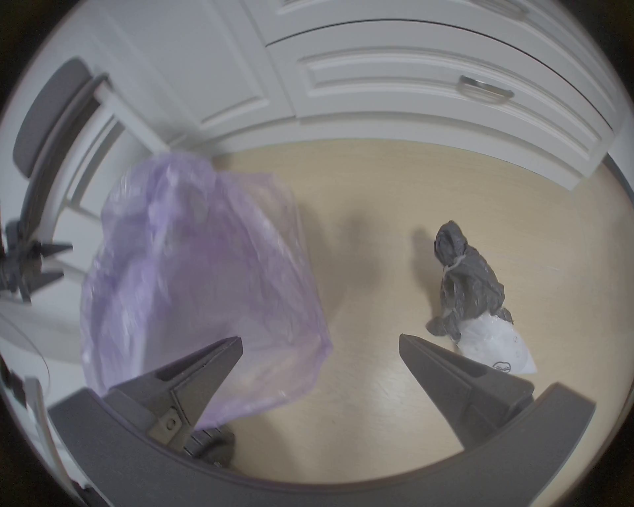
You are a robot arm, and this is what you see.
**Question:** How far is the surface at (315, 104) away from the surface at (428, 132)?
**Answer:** around 25.7 cm

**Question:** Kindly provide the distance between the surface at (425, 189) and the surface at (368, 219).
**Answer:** around 13.1 cm

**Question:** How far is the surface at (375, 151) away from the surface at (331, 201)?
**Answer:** around 16.9 cm

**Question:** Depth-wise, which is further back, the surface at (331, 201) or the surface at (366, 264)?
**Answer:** the surface at (331, 201)

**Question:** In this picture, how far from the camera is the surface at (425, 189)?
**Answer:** around 28.3 cm

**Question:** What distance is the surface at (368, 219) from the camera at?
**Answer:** around 29.8 cm

